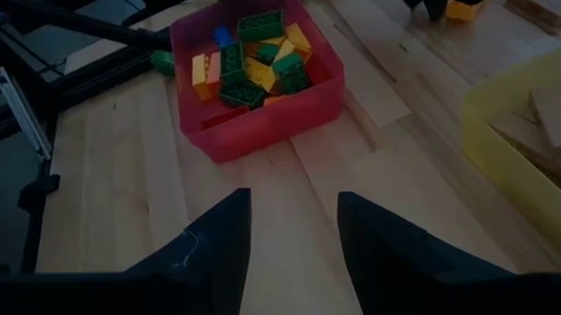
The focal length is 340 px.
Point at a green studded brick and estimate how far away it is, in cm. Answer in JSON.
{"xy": [261, 26], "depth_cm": 46.6}
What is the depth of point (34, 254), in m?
0.406
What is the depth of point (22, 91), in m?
0.524
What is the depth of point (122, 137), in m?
0.492
